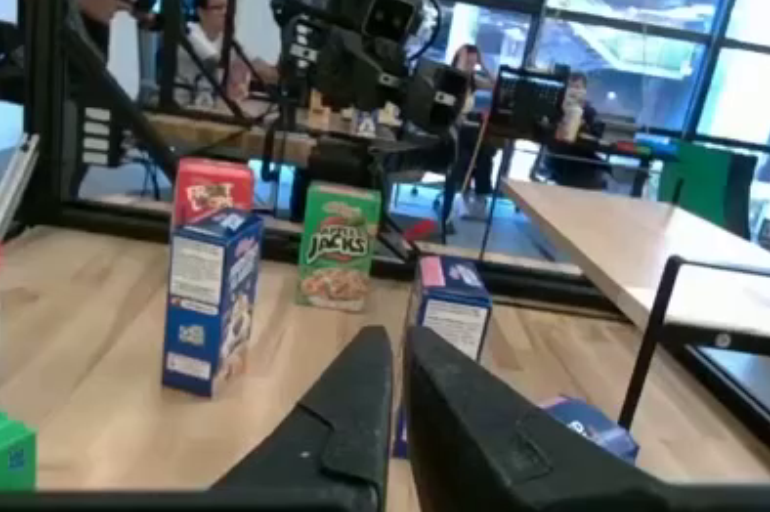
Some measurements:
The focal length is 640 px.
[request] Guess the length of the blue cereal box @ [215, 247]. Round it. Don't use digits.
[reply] thirteen centimetres
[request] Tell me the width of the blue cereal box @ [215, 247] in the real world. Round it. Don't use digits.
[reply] six centimetres
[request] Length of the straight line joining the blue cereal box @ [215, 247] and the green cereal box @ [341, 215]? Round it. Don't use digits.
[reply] twenty centimetres
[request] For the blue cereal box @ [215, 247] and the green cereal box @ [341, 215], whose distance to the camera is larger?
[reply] the green cereal box
